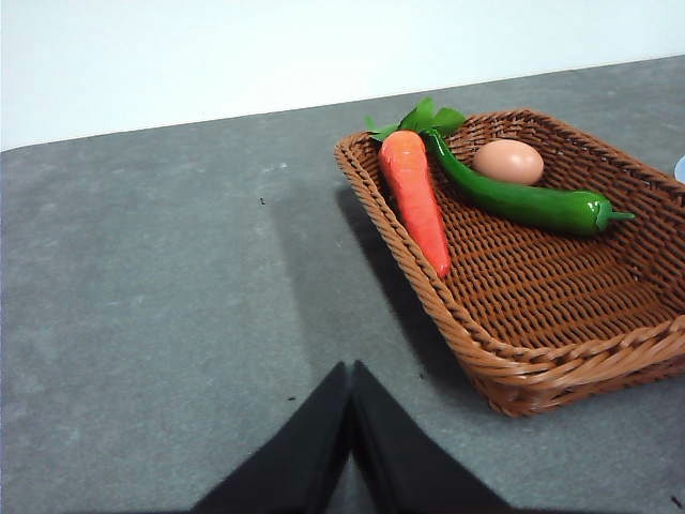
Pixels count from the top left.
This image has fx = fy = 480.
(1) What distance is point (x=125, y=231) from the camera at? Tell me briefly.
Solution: Looks like 442 millimeters.
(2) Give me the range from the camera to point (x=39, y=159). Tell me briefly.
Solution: About 619 millimeters from the camera.
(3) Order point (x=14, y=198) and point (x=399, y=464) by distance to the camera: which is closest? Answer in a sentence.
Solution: Point (x=399, y=464) is closer to the camera.
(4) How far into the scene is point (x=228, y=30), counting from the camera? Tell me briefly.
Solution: Maybe 638 millimeters.
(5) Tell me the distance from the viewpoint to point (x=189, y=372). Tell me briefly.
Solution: Maybe 293 millimeters.
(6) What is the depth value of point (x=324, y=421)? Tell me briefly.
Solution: Estimated at 90 millimeters.
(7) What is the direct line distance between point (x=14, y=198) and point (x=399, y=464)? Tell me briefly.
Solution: Close to 587 millimeters.
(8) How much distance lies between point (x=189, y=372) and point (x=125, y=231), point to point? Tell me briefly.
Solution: roughly 205 millimeters
